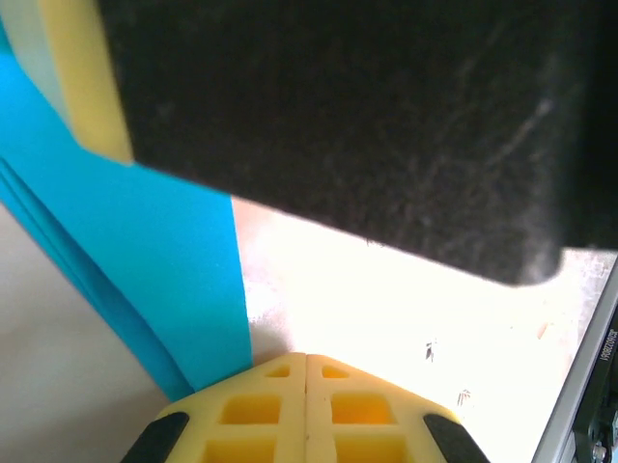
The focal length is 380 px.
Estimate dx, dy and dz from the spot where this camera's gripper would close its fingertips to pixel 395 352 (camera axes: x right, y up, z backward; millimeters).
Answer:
(30, -4, -31)

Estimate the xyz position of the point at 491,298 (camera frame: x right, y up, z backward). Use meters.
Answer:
(0.087, -0.029, -0.174)

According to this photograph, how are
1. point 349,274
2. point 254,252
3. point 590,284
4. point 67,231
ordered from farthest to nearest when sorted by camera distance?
1. point 590,284
2. point 349,274
3. point 254,252
4. point 67,231

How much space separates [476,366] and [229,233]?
14.0 cm

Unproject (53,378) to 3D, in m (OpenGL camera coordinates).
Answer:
(-0.040, -0.023, -0.061)

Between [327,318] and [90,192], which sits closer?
[90,192]

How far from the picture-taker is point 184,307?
74 millimetres

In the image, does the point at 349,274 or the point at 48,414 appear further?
the point at 349,274

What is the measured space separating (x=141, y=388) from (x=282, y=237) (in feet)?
0.141

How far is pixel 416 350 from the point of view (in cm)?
13.3

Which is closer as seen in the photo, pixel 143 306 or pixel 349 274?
pixel 143 306

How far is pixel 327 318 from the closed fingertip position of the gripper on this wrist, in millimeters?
16

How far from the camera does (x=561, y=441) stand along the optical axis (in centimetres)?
27.7

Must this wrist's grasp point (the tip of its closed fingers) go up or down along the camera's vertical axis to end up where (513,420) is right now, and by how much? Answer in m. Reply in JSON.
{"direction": "down", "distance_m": 0.066}

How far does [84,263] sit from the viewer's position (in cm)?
6.2

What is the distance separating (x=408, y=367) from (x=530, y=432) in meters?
0.156

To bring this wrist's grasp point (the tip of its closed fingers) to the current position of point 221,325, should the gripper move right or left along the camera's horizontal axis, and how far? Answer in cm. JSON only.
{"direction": "left", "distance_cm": 1.8}

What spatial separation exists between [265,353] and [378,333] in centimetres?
4.3

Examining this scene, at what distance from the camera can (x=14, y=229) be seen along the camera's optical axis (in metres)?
0.056

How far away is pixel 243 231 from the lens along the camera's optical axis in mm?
83

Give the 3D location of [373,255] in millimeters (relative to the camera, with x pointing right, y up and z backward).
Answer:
(21, -6, -114)

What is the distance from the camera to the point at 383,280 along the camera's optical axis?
0.388 ft

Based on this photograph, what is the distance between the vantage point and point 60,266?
6.0 cm

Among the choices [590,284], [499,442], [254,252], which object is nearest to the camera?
[254,252]

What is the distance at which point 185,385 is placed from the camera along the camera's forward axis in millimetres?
76

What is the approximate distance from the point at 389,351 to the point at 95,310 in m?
0.090
